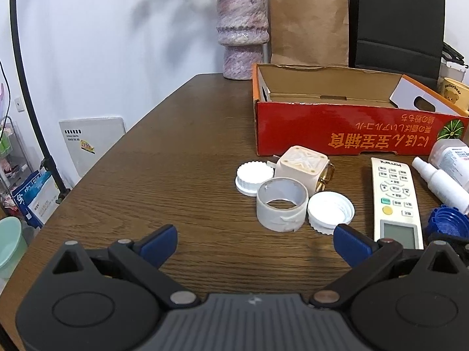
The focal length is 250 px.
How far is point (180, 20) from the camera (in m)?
0.629
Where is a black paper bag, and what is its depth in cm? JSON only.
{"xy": [396, 18], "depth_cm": 45.3}
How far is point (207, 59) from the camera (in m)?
0.693
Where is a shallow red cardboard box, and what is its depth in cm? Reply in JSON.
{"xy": [329, 110], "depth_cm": 26.3}
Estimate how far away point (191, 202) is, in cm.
23.7
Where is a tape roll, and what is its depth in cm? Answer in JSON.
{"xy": [276, 189], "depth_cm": 22.9}
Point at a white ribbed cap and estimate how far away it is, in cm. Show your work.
Location: (252, 174)
Edges: (238, 190), (264, 162)
Span in the image = sqrt((264 - 238)^2 + (190 - 162)^2) = 38 px
Physical span: about 4.1 cm
Distance from the camera = focal length * physical span / span in the image = 250 * 4.1 / 38 = 27.0 cm
